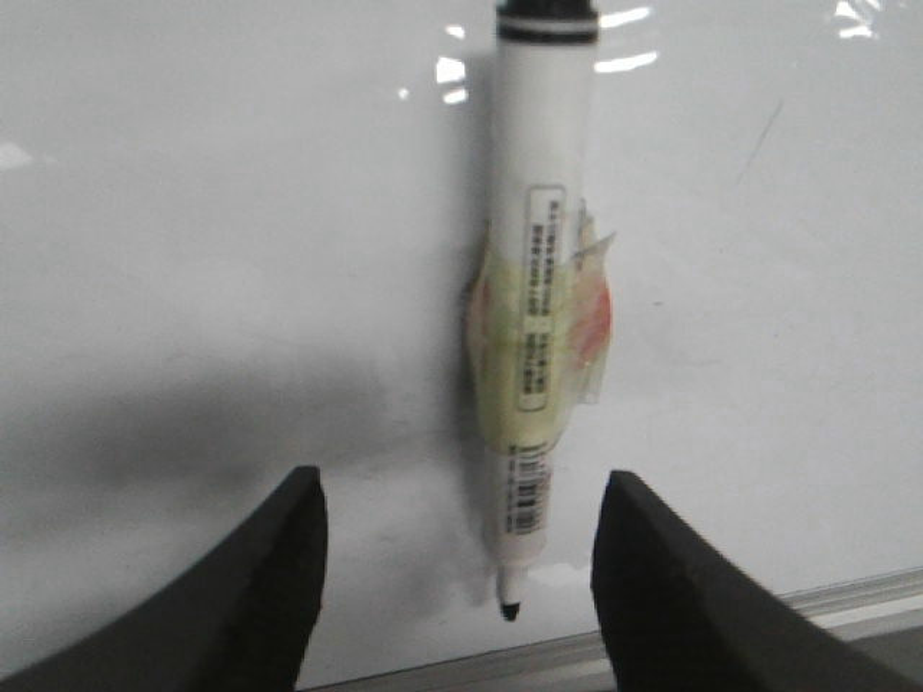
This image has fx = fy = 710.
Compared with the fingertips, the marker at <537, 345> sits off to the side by 0.014 m right.
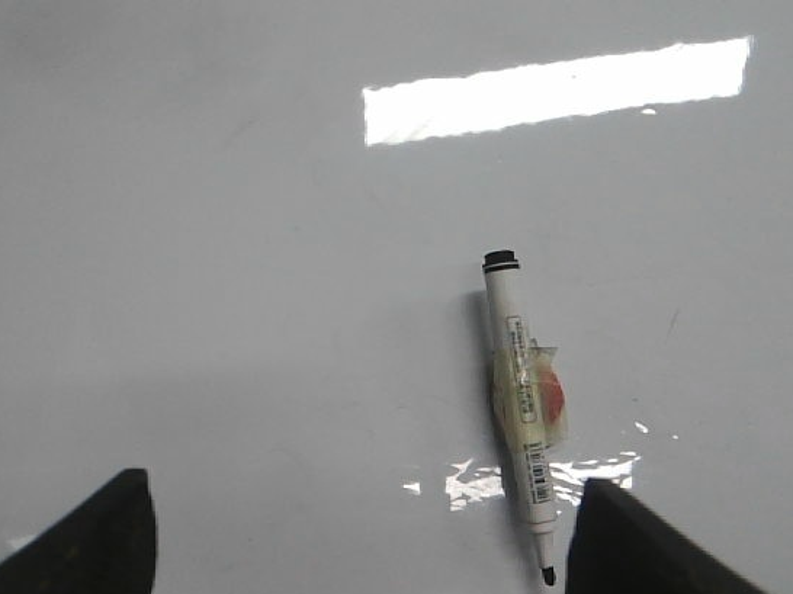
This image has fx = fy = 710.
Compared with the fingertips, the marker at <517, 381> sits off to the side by 0.066 m right.
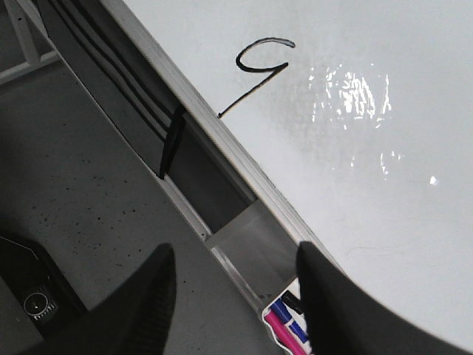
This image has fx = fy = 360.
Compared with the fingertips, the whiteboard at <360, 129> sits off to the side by 0.103 m right.
